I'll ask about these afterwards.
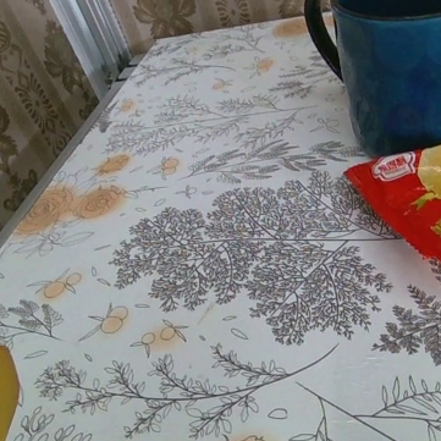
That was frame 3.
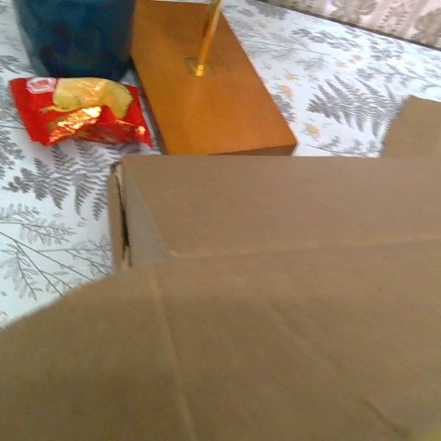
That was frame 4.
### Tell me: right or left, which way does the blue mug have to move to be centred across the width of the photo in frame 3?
left

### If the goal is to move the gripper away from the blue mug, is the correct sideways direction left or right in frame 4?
right

